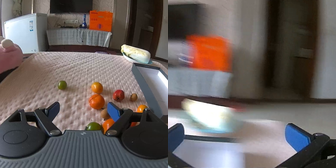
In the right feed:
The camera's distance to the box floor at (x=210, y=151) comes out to 0.41m.
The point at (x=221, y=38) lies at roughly 1.70m from the camera.
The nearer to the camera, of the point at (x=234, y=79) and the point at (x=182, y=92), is the point at (x=182, y=92).
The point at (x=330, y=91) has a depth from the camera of 2.70m.
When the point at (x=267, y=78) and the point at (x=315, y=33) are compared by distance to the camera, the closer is the point at (x=315, y=33).
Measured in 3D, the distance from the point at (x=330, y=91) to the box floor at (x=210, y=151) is 2.76m.
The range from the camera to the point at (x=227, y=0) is 2.06m.
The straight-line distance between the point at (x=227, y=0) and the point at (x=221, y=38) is 0.79m.
